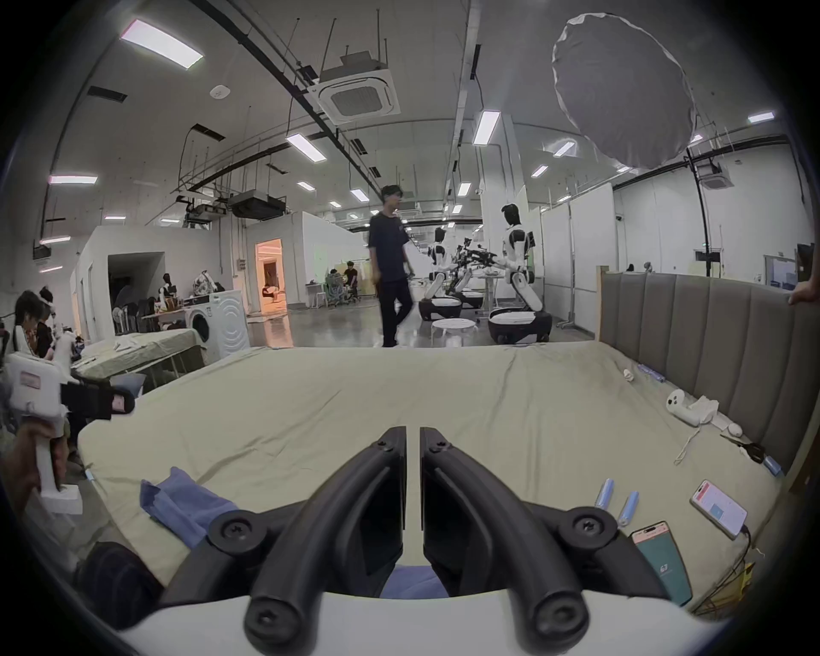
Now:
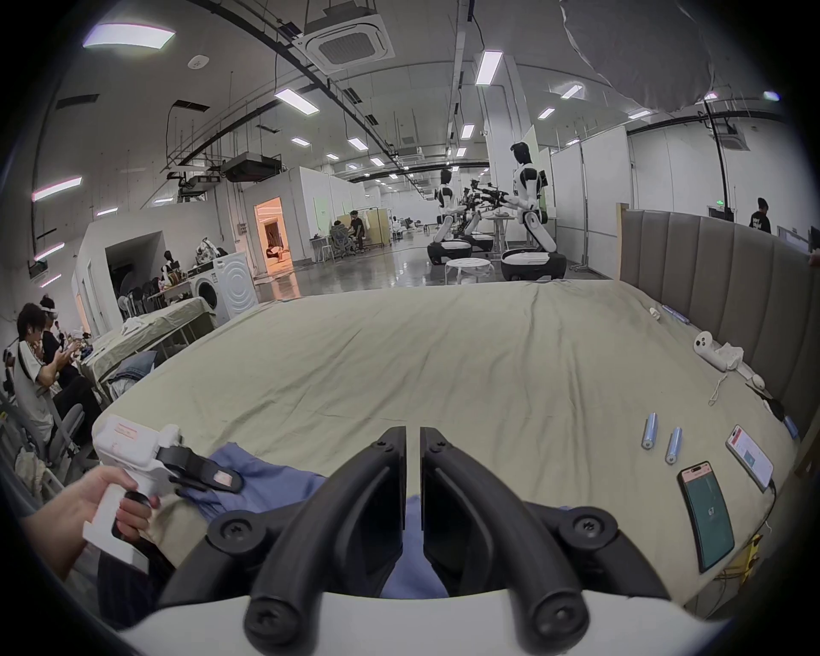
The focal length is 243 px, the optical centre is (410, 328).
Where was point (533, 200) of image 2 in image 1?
[520, 260]
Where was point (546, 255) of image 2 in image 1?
[532, 314]
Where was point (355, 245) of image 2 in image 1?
[349, 294]
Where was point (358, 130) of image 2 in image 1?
[361, 182]
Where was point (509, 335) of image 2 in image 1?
[479, 402]
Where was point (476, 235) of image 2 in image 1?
[466, 292]
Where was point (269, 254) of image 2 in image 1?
[265, 293]
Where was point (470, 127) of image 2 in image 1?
[467, 185]
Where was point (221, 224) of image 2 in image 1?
[221, 257]
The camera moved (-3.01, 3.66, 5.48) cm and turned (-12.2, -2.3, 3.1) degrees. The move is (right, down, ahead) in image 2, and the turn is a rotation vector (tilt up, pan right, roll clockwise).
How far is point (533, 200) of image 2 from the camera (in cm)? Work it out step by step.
Same point in image 1: (520, 260)
Lens distortion: too large to triangulate
Depth ≈ 199.0 cm
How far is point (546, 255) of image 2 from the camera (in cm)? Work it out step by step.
Same point in image 1: (532, 314)
Lens distortion: too large to triangulate
Depth ≈ 222.7 cm
